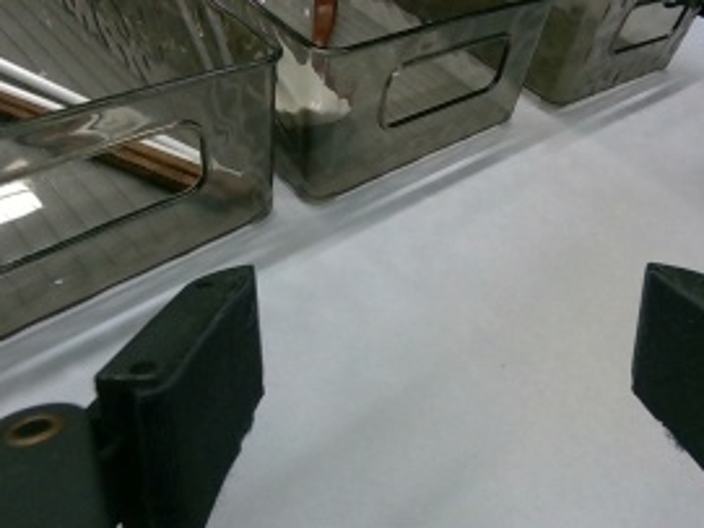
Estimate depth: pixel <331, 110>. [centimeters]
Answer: about 22.4cm
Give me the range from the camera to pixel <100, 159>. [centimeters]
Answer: about 26.1cm
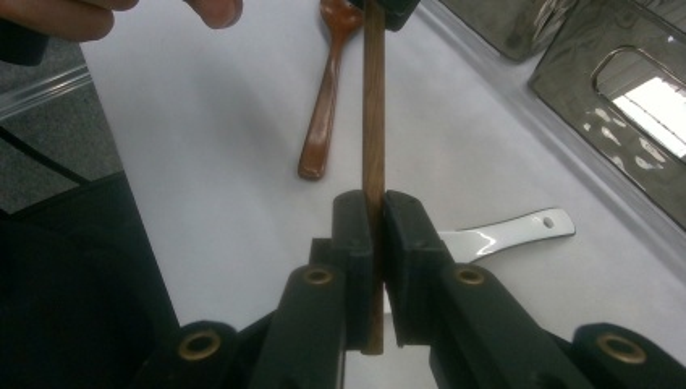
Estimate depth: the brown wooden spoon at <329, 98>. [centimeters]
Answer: about 22.6cm
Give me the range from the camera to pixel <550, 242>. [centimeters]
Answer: about 19.2cm
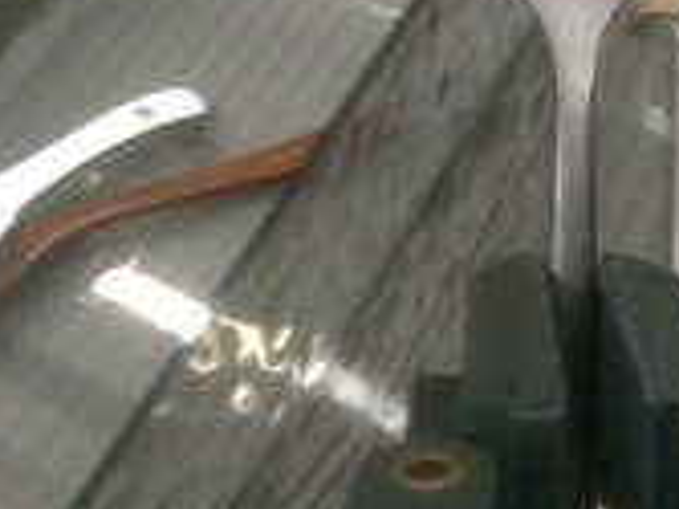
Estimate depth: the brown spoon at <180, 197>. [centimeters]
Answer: about 28.5cm
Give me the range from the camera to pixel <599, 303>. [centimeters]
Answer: about 9.1cm
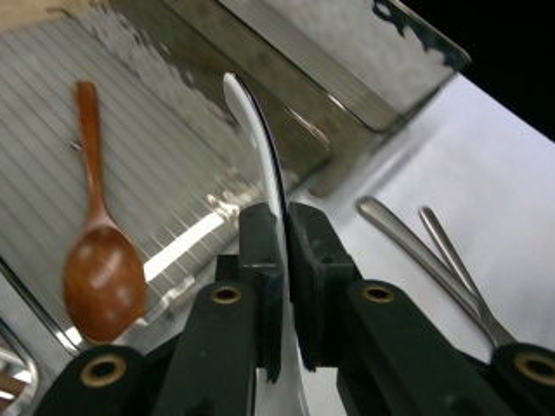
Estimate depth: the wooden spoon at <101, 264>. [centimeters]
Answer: about 18.3cm
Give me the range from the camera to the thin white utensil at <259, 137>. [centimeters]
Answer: about 11.5cm
